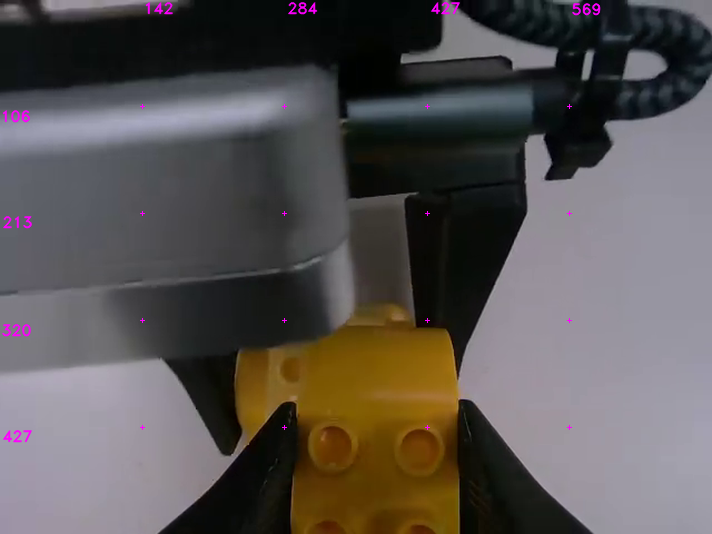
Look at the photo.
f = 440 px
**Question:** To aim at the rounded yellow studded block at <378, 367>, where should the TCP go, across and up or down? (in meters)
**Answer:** right 0.002 / up 0.015

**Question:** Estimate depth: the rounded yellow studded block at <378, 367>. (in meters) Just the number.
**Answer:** 0.090

